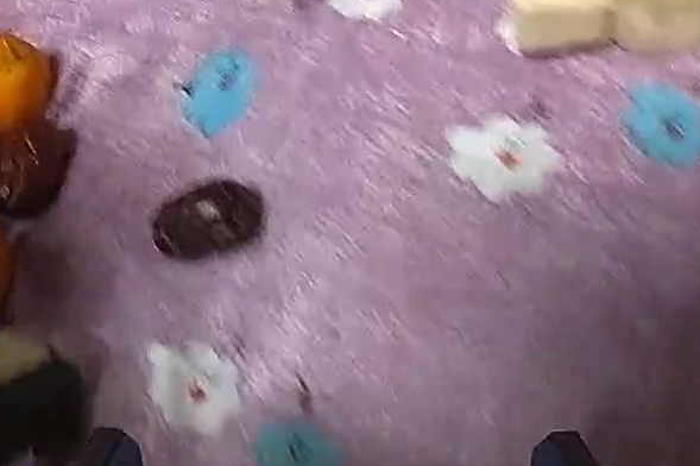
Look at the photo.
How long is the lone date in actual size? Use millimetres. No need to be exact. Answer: 31mm.
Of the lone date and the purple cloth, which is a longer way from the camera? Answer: The lone date.
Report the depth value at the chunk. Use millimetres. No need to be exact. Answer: 175mm.
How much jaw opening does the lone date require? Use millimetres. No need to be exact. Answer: 19mm.
